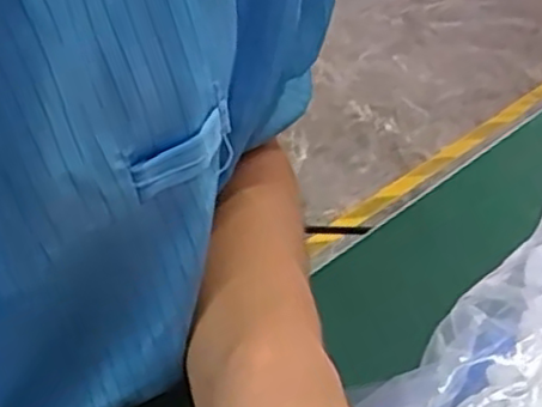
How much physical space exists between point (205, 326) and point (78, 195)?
0.239 ft

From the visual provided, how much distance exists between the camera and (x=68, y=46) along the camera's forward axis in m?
0.215

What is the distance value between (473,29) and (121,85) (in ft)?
6.264

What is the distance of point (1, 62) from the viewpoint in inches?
8.16

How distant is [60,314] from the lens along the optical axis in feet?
0.830

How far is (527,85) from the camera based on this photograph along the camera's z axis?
5.648 ft

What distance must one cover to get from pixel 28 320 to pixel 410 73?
1.637m

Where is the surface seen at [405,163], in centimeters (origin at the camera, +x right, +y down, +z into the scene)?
(25.6, -7.6, 156.1)

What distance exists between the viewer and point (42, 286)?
0.244 m

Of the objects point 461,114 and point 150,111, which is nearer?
point 150,111

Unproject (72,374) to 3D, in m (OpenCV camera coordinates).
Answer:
(-0.066, 0.057, 0.273)

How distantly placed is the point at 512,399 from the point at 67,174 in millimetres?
144

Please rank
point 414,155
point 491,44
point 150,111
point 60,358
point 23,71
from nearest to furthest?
point 23,71, point 150,111, point 60,358, point 414,155, point 491,44

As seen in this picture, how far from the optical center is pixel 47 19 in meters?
0.209

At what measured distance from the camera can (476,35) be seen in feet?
6.477

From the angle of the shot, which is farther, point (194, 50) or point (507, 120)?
point (507, 120)

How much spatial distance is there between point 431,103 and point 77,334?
152.6 cm

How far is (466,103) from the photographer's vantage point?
1695 millimetres

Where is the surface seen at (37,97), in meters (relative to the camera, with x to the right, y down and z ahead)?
(-0.060, -0.027, 0.215)

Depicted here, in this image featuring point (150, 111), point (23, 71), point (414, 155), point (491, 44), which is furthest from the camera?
point (491, 44)

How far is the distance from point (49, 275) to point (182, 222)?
1.71 inches

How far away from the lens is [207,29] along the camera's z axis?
0.793 feet

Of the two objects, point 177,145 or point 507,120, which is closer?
point 177,145
